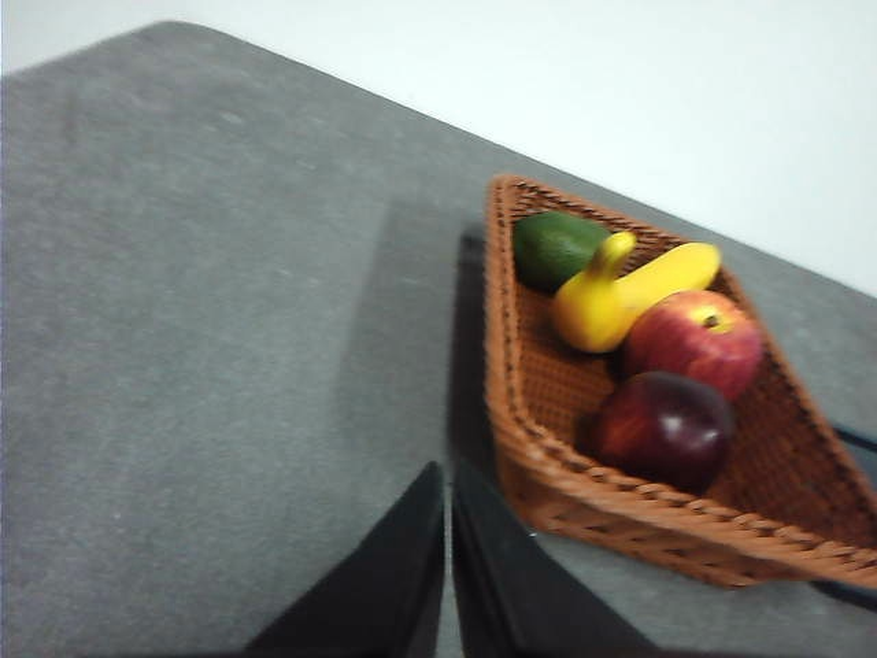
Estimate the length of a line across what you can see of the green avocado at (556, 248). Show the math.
Physical span ≈ 5.8 cm
Opposite edges: (542, 291), (568, 213)
Apparent span = sqrt((568 - 542)^2 + (291 - 213)^2) = 82 px
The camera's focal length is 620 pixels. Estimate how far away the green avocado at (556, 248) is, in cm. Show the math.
Distance from the camera = focal length * physical span / apparent span = 620 * 5.8 / 82 = 43.9 cm
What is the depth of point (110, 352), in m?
0.274
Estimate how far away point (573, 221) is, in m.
0.438
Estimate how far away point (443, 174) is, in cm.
58.8
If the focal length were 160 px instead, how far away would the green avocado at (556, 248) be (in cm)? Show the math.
Distance from the camera = focal length * physical span / apparent span = 160 * 5.8 / 82 = 11.3 cm
